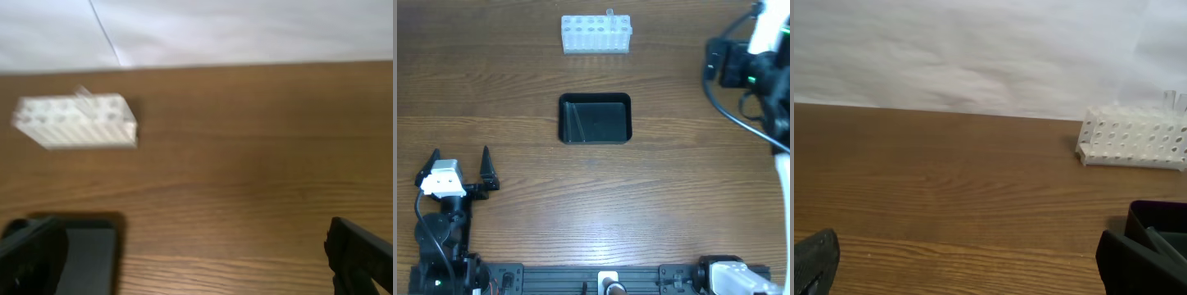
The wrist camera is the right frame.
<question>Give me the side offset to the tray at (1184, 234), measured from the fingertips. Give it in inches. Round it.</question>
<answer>right 10</answer>
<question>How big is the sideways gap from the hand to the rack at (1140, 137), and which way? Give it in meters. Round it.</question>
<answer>right 0.27</answer>
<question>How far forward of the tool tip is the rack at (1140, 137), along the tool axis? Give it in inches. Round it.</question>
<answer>14</answer>
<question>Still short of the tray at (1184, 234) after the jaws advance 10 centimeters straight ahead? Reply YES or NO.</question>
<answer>YES</answer>
